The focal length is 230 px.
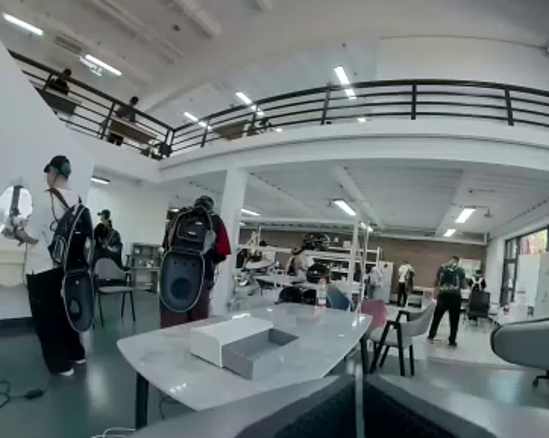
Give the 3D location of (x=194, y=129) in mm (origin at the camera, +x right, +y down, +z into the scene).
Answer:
(-1719, -1885, 5057)

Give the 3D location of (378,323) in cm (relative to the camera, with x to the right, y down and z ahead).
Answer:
(136.8, 143.2, 268.9)

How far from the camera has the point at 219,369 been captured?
565mm

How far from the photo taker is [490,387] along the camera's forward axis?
1140 mm

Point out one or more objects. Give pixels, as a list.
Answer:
- box (260, 350)

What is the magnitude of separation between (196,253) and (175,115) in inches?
230.91

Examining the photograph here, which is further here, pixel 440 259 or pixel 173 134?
pixel 173 134

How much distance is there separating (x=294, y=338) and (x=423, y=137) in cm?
260.9

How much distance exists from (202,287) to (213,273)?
0.499ft

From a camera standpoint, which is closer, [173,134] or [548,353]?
[548,353]

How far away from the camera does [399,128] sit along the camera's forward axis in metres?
2.365

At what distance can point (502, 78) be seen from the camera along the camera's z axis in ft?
6.387

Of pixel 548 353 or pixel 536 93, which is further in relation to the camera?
pixel 536 93

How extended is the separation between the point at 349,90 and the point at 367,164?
129.8cm

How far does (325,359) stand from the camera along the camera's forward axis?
2.042 ft

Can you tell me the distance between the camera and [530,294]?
2.385 metres

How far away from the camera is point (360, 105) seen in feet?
9.871

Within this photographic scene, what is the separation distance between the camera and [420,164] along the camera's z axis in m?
2.345
